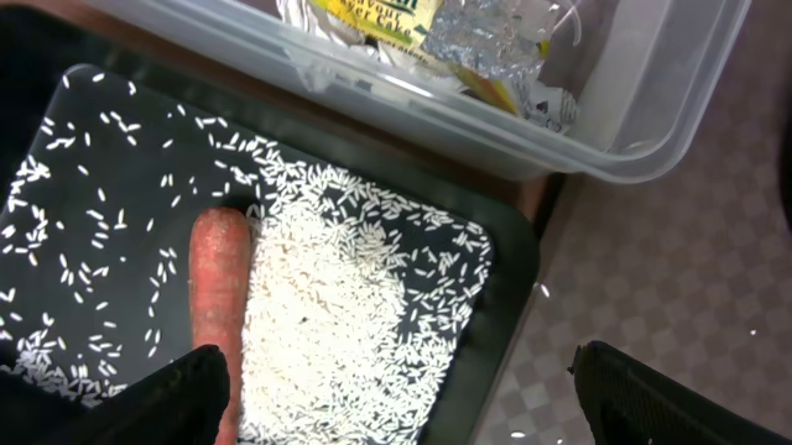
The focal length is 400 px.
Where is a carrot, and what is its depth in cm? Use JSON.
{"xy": [220, 247], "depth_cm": 18.4}
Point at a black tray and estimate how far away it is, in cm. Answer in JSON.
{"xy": [45, 45], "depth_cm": 20.2}
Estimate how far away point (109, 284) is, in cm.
20.8
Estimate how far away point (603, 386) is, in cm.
8.0
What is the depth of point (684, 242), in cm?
21.4
